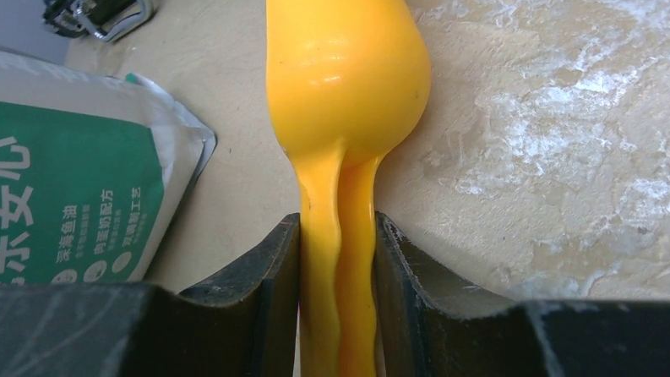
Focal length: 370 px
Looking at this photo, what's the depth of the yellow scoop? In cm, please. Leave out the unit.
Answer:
10.9
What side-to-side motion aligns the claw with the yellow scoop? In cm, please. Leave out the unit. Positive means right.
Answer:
+0.3
